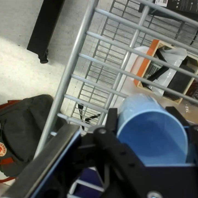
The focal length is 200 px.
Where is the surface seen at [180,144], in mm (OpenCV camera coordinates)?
(56, 31, 135)

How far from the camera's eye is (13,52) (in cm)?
83.5

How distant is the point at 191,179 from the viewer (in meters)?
0.085

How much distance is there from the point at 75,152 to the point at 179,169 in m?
0.053

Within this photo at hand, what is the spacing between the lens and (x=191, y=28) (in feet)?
2.532

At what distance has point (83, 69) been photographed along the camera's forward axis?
2.778 ft

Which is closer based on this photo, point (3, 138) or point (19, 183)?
point (19, 183)

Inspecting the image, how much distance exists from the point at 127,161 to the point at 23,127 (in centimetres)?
78.3

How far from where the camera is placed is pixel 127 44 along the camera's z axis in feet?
2.601

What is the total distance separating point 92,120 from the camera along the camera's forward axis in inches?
35.67

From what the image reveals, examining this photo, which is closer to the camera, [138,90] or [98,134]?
[98,134]

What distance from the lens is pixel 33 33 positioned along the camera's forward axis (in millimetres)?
748

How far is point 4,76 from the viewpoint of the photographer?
2.816 feet

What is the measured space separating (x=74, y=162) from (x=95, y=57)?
730mm

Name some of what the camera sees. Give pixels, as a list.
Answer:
- blue cup [151,137]

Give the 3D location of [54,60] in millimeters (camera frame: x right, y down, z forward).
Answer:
(-183, -158, 843)

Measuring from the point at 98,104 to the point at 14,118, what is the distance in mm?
338

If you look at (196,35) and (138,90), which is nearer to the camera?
(138,90)
